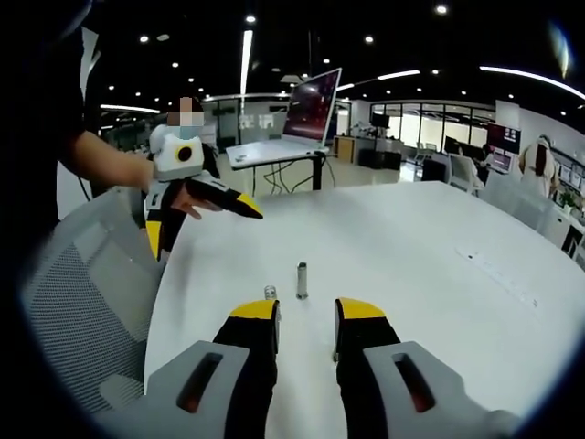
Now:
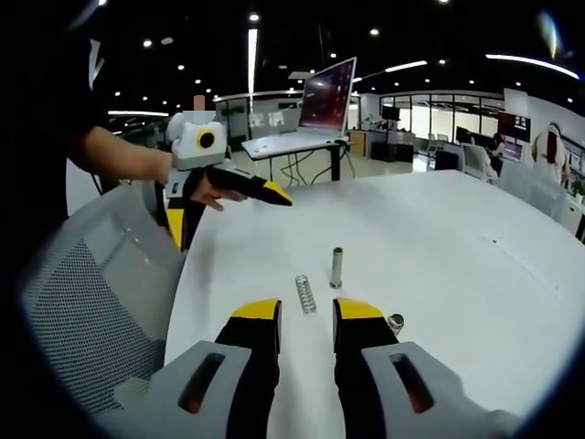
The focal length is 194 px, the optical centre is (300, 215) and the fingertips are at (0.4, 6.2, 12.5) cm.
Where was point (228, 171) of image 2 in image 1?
[205, 183]
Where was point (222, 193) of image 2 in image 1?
[200, 203]
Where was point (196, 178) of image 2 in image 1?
[176, 189]
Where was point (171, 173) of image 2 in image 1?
[152, 184]
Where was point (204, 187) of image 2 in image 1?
[183, 196]
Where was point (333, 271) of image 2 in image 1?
[298, 283]
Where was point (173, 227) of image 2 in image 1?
[151, 238]
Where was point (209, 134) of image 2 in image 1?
[187, 149]
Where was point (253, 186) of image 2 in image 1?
[228, 198]
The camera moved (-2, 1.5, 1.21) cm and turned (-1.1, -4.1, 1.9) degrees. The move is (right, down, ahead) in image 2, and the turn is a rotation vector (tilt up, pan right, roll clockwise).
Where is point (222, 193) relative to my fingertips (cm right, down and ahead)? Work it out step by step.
In image 1: (200, 203)
Lens distortion: too large to triangulate
Depth ≈ 28.2 cm
Right of the camera ≈ -12.1 cm
Down from the camera ≈ -3.3 cm
Offset = (right, down, depth) - fingertips = (-12.1, -3.3, 28.2) - (0.4, 6.2, 12.5) = (-12.5, -9.5, 15.7) cm
Would closing now pinch that exact spot? no
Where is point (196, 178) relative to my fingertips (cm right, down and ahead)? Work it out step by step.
In image 1: (176, 189)
Lens distortion: too large to triangulate
Depth ≈ 23.9 cm
Right of the camera ≈ -14.4 cm
Down from the camera ≈ -5.0 cm
Offset = (right, down, depth) - fingertips = (-14.4, -5.0, 23.9) - (0.4, 6.2, 12.5) = (-14.8, -11.2, 11.4) cm
Would closing now pinch that exact spot? no
